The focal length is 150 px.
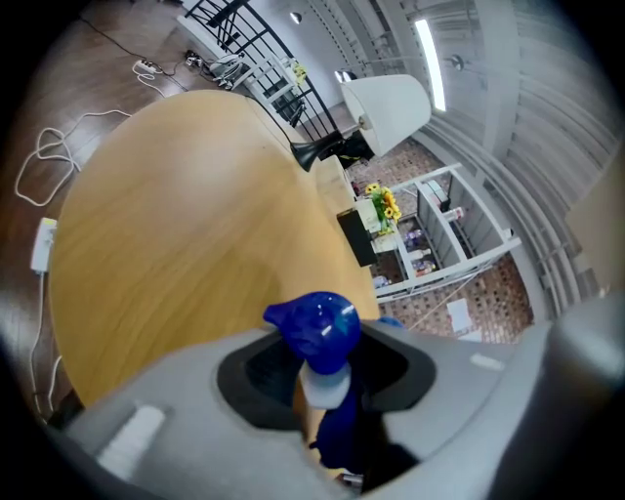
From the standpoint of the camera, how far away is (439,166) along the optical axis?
175.6 cm

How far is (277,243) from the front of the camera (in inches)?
7.47

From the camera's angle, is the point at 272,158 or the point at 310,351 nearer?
the point at 310,351

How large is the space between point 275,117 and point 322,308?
47.6 cm

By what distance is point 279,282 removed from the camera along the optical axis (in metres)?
0.169

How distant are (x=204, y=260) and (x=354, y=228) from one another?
49.1 cm

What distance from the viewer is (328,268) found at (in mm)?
312

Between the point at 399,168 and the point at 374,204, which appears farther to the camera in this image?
the point at 399,168

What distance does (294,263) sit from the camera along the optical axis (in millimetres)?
209

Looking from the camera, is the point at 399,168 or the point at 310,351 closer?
the point at 310,351

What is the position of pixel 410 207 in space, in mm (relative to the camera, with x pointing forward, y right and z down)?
(1781, 1238, -542)

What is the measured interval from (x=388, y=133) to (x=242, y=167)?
312mm

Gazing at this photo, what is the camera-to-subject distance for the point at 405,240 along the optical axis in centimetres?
117.9

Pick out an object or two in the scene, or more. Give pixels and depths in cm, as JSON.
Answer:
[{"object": "soap dispenser", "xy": [314, 330], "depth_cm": 7.4}]

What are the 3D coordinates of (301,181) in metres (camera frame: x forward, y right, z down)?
(0.336, -0.044, -0.160)

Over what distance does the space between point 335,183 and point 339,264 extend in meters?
0.237

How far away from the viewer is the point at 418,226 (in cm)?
162.8

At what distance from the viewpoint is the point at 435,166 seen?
179.9 centimetres
